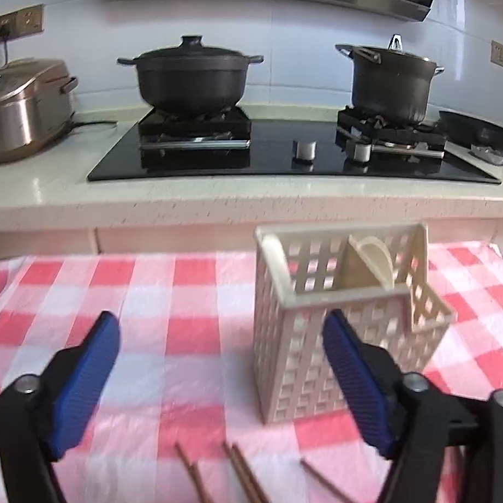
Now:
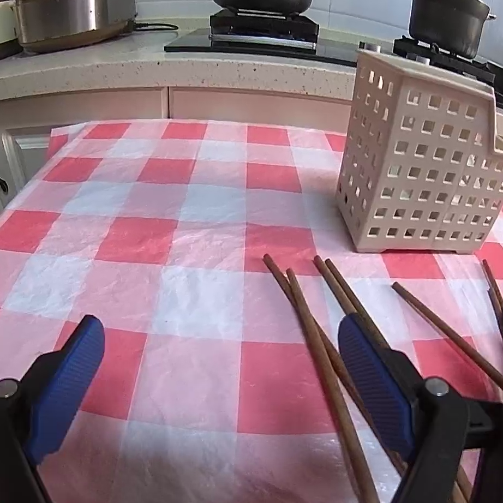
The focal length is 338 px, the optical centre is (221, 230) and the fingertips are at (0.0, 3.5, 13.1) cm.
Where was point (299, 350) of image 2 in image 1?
out of view
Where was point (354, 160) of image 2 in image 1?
[260, 342]
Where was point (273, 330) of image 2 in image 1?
out of view
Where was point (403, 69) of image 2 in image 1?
[286, 301]
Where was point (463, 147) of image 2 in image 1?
[371, 339]
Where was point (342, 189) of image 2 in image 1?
[255, 359]
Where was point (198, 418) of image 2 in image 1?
out of view
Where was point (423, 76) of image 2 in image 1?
[309, 304]
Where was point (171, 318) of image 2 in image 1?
out of view
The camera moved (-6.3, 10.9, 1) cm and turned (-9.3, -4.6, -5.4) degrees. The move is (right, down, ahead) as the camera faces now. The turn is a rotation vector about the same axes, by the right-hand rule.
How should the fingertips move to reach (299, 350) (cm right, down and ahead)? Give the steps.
Same point in image 1: out of view, so can't triangulate
Depth ≈ 18.6 cm
Right of the camera ≈ 4.6 cm
Down from the camera ≈ 7.0 cm
From the fingertips = (right, down, depth) - fingertips = (4.6, 7.0, 18.6) - (0.0, 3.5, 13.1) = (4.6, 3.5, 5.5) cm
Between the fingers? no
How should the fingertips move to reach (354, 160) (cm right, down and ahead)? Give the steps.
Same point in image 1: (260, 342)
Lens distortion: too large to triangulate
Depth ≈ 25.8 cm
Right of the camera ≈ 10.9 cm
Down from the camera ≈ -5.8 cm
From the fingertips = (right, down, depth) - fingertips = (10.9, -5.8, 25.8) - (0.0, 3.5, 13.1) = (10.9, -9.3, 12.7) cm
Between the fingers? no
